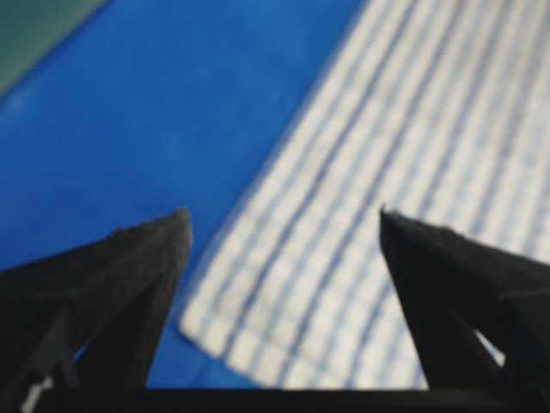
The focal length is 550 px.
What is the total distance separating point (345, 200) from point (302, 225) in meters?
0.028

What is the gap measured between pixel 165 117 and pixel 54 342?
248 mm

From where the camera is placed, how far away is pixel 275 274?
10.60 inches

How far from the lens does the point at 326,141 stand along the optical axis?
307 millimetres

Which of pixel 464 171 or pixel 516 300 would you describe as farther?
pixel 464 171

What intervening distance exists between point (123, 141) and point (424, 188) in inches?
6.54

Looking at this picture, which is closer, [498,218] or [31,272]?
[31,272]

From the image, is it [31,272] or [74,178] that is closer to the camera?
[31,272]

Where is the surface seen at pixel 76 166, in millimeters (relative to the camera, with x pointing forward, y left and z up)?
(294, 101, 20)

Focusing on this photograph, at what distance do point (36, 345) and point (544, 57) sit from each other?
0.341 m

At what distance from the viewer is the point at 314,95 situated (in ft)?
1.057

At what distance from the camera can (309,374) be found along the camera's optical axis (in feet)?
0.809

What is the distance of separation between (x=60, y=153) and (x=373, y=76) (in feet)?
0.610

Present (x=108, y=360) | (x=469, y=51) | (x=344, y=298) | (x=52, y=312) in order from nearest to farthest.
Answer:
(x=52, y=312) → (x=108, y=360) → (x=344, y=298) → (x=469, y=51)

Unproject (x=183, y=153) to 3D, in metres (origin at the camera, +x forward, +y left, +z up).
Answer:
(0.302, 0.045, 0.027)

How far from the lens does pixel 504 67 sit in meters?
0.326

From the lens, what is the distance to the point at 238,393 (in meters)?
0.075

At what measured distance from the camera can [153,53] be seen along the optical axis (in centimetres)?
33.5

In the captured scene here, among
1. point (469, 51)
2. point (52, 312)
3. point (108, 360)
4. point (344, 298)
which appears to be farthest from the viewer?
point (469, 51)

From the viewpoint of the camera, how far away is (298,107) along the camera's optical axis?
319 mm

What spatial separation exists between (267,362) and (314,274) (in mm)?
48

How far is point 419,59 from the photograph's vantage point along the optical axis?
0.334 metres

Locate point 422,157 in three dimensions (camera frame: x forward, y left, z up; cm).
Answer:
(30.0, -8.6, 2.5)
